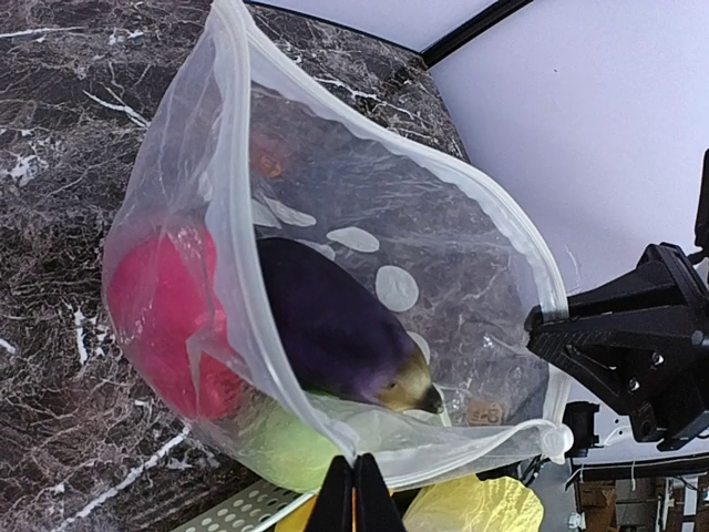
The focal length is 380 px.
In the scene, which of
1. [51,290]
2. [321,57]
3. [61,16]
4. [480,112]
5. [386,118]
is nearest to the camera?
[51,290]

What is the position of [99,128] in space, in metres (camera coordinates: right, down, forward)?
(-0.215, -0.122, 0.270)

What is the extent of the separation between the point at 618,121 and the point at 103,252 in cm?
78.1

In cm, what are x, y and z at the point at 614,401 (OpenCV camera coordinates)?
(13.5, 6.7, 14.9)

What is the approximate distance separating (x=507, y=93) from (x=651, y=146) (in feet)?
1.019

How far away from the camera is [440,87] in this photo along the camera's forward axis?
78.0 centimetres

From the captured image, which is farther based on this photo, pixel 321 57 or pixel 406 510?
pixel 321 57

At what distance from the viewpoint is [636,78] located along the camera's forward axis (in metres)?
0.484

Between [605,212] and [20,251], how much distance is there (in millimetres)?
824

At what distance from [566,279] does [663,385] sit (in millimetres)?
611

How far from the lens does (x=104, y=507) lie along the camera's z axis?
19.9 cm

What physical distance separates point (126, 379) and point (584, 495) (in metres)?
3.566

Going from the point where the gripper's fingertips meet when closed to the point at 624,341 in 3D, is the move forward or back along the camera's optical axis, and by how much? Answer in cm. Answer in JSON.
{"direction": "forward", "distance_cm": 3.9}

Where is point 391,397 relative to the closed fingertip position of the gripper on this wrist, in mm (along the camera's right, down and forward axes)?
(21, 11, 89)

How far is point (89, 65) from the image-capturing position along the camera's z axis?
27.0cm

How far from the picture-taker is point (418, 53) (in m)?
0.737

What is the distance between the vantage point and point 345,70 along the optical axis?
517 mm

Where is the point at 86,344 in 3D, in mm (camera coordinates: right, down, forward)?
(-188, 56, 229)

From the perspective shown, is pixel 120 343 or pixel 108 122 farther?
pixel 108 122

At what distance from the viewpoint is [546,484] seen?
23.35 inches

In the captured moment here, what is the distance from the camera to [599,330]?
0.136 meters

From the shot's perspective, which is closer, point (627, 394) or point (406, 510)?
point (627, 394)

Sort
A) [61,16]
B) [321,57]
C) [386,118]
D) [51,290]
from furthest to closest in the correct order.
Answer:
[386,118]
[321,57]
[61,16]
[51,290]

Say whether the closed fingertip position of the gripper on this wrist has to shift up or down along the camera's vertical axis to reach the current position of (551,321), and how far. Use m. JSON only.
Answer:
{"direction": "up", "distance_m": 0.030}

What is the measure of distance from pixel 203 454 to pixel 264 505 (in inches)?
2.75

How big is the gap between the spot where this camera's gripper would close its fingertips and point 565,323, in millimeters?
113

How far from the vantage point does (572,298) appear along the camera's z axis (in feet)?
0.509
